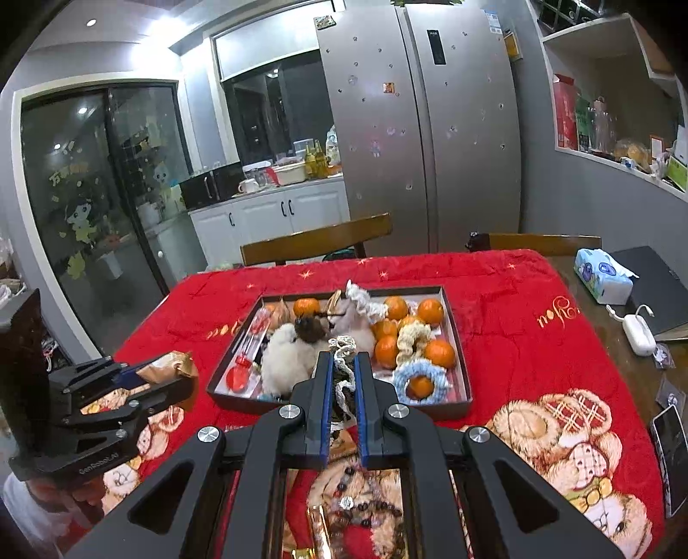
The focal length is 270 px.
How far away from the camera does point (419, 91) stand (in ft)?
2.93

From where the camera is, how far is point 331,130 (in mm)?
1558

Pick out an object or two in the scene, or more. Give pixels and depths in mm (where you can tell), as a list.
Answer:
- brown-and-cream braided ring (344, 379)
- white charger (638, 333)
- tissue pack (602, 275)
- wooden chair (318, 240): 861 mm
- bead bracelet (361, 507)
- phone (671, 456)

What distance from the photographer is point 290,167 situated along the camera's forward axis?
1.63 metres

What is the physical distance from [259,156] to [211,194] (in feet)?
1.87

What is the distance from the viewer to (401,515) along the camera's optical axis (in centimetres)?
16.9

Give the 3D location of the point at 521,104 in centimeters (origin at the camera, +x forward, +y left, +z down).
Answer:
(82.5, -87.6, -91.9)

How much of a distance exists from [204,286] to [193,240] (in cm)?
183.7

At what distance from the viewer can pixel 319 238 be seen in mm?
859

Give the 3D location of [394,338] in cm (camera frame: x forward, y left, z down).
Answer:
(31.9, -6.3, 5.6)

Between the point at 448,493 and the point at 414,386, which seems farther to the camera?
the point at 414,386

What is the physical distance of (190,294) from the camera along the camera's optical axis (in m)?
0.60

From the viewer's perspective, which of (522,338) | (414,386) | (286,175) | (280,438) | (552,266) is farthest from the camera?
(286,175)

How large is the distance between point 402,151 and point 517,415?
115.8 cm

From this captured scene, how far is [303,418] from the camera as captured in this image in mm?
77

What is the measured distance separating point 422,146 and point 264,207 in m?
1.17

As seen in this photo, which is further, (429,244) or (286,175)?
(286,175)

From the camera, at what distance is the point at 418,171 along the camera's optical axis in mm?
1113
